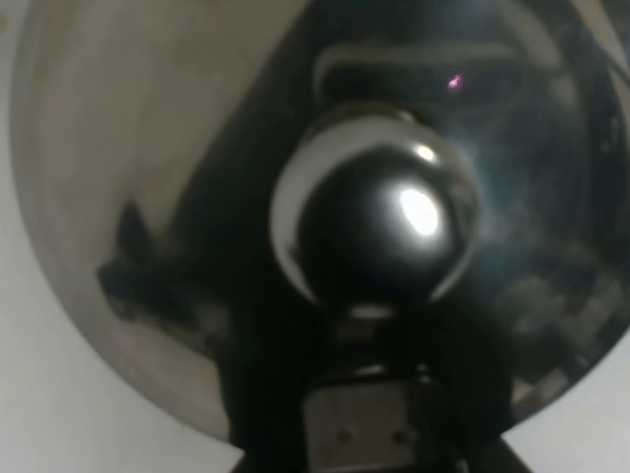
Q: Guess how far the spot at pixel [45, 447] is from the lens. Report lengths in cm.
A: 18.8 centimetres.
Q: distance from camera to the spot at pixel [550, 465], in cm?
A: 16.9 centimetres.
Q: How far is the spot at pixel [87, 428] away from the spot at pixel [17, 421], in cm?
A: 1.7 centimetres.
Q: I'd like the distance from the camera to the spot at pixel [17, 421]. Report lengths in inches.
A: 7.4 inches.
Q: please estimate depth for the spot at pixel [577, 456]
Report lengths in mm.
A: 168 millimetres.
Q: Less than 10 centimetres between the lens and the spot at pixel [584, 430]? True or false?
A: False.
